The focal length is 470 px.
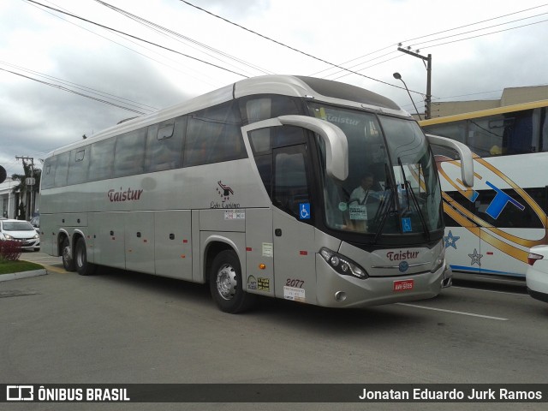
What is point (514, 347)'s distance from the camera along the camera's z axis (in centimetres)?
605

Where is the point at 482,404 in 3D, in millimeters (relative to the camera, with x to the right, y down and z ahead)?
(1862, 1778, 4238)

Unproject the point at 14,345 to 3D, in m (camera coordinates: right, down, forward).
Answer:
(-3.56, 1.92, 6.50)

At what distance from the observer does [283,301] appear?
938 centimetres

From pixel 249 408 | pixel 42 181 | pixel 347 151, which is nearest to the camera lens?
pixel 249 408

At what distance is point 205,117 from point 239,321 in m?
3.75

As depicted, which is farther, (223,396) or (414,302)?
(414,302)

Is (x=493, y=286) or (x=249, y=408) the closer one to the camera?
(x=249, y=408)

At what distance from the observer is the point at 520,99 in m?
40.7

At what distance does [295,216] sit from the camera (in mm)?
6789

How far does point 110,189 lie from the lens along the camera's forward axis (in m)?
12.2

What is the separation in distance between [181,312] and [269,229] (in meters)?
2.53

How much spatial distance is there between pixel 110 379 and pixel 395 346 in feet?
11.4

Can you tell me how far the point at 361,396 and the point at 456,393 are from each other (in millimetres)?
916

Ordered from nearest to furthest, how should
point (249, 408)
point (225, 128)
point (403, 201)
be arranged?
point (249, 408), point (403, 201), point (225, 128)

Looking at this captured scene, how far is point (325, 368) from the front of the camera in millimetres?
5230

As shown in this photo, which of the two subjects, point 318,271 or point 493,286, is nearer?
point 318,271

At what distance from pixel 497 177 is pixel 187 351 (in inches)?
319

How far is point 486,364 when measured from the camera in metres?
5.34

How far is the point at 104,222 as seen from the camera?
12.6 metres

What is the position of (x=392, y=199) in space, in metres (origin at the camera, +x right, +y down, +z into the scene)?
(1.70, -0.08, 6.80)

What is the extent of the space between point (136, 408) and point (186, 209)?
523cm

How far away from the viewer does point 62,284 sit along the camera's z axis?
12.3m
